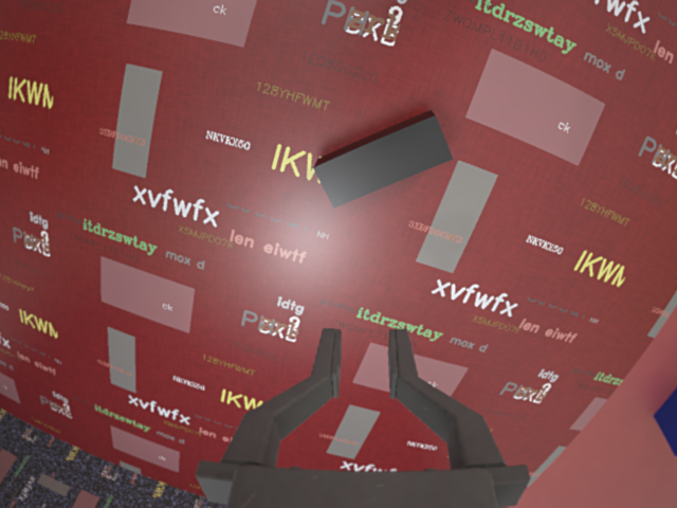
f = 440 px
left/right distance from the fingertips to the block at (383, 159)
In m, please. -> Right: 0.014 metres
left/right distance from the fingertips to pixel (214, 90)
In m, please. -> Left: 0.133 metres
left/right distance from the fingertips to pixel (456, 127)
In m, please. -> Right: 0.077 metres
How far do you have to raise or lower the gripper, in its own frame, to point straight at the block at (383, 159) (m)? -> Up: 0.010 metres
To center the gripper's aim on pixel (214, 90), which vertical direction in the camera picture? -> Up
